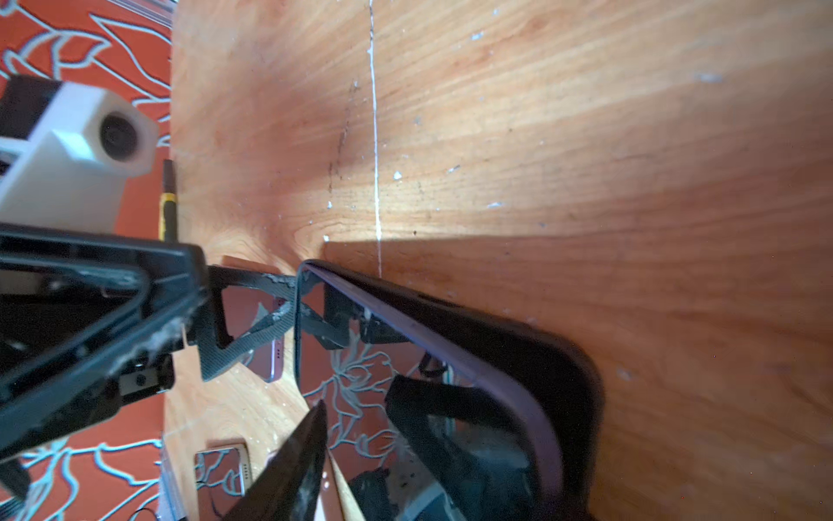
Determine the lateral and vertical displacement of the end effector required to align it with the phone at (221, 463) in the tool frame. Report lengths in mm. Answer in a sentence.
Lining the jaws up with the phone at (221, 463) requires a translation of 173 mm left and 204 mm down.
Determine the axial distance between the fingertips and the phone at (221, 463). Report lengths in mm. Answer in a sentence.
The fingertips would come level with the phone at (221, 463) after a forward move of 102 mm.
